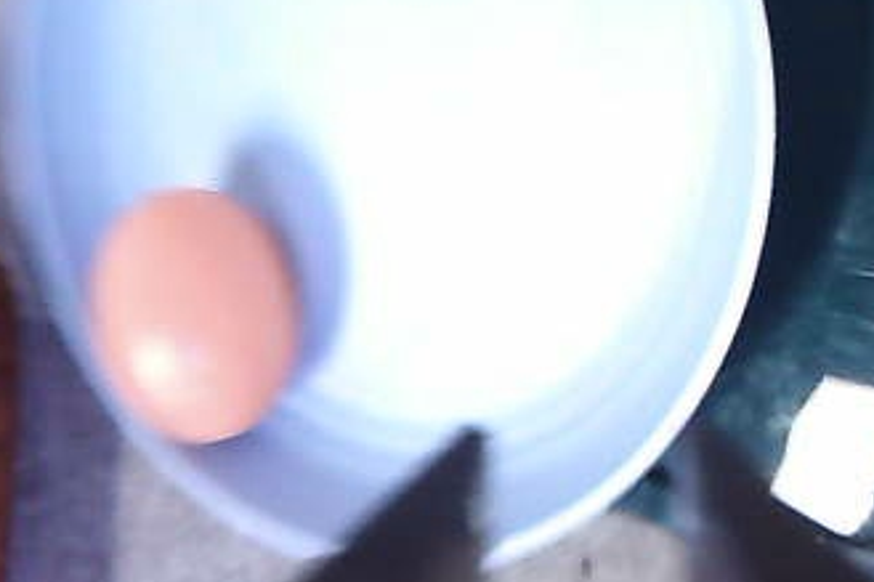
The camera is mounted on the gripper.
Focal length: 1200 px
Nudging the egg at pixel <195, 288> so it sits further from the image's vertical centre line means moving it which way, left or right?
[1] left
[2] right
1
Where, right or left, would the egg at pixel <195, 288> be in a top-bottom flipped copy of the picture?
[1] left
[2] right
1
